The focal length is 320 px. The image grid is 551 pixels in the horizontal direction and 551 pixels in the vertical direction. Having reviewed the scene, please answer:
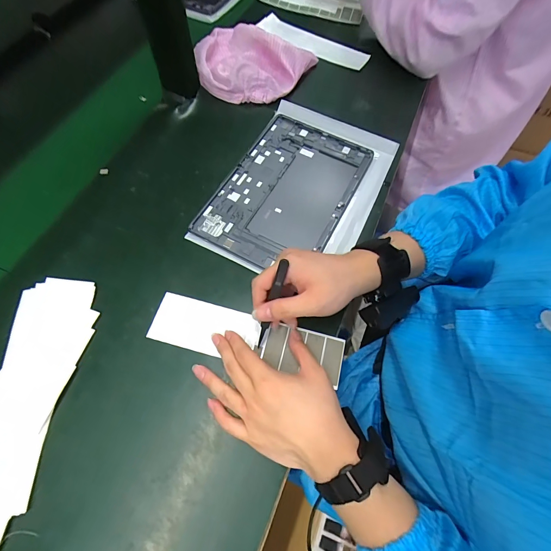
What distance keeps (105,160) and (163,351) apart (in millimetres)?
308

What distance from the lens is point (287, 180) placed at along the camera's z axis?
18.30 inches

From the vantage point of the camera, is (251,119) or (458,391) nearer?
(458,391)

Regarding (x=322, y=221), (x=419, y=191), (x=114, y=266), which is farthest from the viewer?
(x=419, y=191)

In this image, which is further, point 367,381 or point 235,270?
point 367,381

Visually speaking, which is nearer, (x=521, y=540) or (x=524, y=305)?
(x=521, y=540)

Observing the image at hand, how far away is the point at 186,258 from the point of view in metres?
0.410

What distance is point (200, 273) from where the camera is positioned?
0.403m

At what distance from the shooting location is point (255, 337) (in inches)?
14.33

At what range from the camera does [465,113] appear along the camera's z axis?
0.628 m

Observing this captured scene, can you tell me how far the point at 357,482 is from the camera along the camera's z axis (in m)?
0.266

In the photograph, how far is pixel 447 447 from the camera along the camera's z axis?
0.799 feet

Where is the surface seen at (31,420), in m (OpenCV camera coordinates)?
(-0.239, 0.142, 0.313)

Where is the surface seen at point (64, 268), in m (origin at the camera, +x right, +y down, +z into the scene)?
(-0.255, -0.009, 0.387)

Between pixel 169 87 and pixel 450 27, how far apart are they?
0.448 m

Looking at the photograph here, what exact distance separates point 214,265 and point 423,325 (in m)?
0.256

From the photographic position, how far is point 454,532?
0.265 m

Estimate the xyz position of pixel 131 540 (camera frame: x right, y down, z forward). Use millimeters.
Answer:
(-127, 235, 283)

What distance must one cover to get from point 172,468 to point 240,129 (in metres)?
0.468

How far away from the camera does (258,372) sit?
0.309 m

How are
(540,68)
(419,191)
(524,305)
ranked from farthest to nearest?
(419,191) > (540,68) > (524,305)

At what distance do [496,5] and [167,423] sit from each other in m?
0.710

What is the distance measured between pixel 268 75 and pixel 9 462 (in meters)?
0.612
